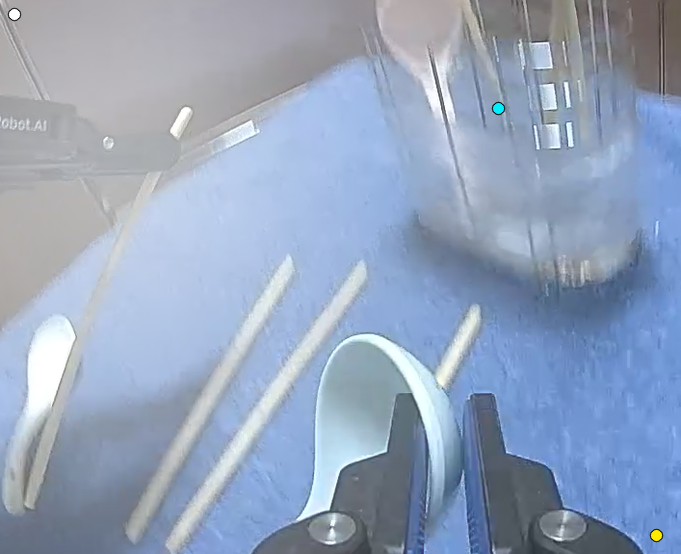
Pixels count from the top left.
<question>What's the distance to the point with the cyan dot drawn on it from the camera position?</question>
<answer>I'd say 26.0 centimetres.</answer>
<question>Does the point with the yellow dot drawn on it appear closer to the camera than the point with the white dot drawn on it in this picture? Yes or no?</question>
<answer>Yes.</answer>
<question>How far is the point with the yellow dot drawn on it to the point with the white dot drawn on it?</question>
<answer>The distance is about 64.5 centimetres.</answer>
